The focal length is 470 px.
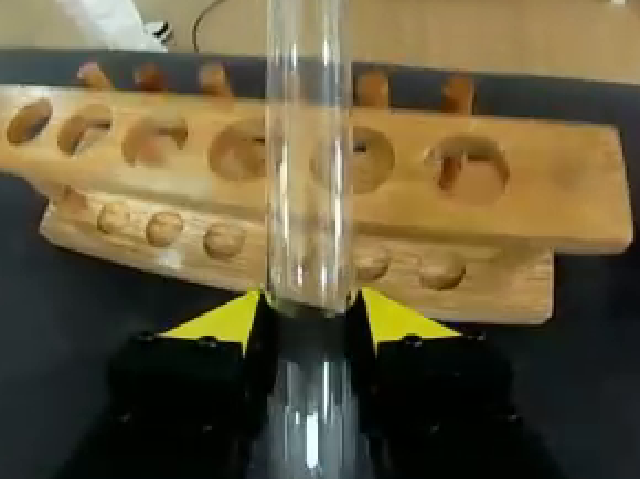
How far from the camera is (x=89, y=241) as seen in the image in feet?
0.683

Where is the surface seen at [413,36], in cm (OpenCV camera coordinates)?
(27.4, -57.8, 123.5)

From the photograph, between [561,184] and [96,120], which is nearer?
[561,184]

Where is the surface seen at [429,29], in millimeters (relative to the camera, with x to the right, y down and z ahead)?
(323, -600, 1233)

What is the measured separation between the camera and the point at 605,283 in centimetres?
17.6

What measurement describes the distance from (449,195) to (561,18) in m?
1.430

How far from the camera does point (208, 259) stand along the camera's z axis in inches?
7.64

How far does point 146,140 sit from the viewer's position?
0.443 ft

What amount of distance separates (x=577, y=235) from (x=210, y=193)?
0.309ft

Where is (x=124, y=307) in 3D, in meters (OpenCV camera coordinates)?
(-0.090, 0.036, 0.204)

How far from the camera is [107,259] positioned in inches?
8.45

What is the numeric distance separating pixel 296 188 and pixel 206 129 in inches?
1.46

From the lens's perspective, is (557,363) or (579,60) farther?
(579,60)

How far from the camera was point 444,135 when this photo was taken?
0.117 metres

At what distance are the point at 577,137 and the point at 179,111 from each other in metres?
0.117

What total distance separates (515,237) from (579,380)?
10.2 cm

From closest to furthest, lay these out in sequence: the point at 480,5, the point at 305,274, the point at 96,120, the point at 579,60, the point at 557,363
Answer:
the point at 305,274, the point at 96,120, the point at 557,363, the point at 579,60, the point at 480,5

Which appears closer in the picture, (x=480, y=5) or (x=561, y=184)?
(x=561, y=184)

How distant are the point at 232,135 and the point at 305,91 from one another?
2.8cm

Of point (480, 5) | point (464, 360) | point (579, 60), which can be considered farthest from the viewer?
point (480, 5)

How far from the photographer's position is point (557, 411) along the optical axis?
16.0cm

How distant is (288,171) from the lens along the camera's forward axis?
0.116 meters

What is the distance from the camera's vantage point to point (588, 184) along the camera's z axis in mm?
105
